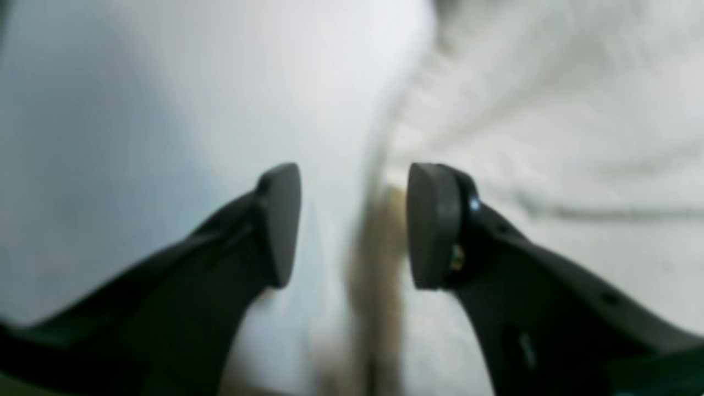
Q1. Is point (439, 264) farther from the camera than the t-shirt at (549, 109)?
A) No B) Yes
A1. A)

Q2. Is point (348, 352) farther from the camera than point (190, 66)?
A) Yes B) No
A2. A)

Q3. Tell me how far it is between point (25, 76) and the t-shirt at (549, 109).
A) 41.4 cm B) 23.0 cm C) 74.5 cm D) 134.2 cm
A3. B)

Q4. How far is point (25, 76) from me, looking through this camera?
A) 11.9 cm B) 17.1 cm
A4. A)

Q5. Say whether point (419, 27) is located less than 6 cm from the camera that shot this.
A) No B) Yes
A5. A)

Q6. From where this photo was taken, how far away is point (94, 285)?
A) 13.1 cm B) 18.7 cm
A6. A)

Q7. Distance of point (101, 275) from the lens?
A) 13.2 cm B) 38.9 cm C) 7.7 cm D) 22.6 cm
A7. A)

